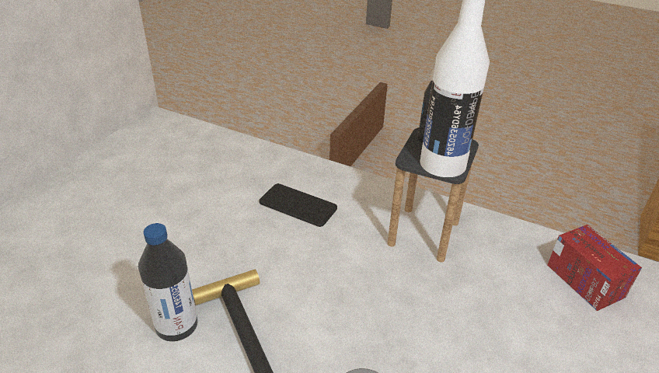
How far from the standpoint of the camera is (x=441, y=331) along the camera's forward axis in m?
0.86

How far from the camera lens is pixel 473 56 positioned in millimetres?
752

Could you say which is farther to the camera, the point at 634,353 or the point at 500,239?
the point at 500,239

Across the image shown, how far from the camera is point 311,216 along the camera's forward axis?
1.06 meters

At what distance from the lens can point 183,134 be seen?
129.5 centimetres

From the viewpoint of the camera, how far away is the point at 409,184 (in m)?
1.05

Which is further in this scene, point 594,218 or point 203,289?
point 594,218

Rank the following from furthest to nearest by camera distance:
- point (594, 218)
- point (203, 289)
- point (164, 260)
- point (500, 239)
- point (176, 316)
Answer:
point (594, 218) > point (500, 239) > point (203, 289) > point (176, 316) > point (164, 260)

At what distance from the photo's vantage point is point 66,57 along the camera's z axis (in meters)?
1.11

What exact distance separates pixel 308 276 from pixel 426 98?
0.36 meters

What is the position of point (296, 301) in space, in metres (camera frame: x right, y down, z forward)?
(-0.055, 0.192, 0.902)

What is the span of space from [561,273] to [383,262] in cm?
31.2

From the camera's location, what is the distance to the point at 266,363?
78.2 cm

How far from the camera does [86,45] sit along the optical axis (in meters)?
1.15

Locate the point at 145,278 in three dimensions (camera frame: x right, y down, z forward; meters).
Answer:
(-0.255, 0.128, 0.754)

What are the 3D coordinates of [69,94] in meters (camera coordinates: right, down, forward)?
(-0.549, -0.194, 1.147)

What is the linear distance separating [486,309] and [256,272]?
1.269 ft

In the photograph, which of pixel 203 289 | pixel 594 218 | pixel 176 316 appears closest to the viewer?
pixel 176 316

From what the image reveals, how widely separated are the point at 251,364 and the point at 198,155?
0.58 meters

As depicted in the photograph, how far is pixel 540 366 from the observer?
0.82 m

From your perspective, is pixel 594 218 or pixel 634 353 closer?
pixel 634 353

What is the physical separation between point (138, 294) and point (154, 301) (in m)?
0.14

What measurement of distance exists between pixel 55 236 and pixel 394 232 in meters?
0.63
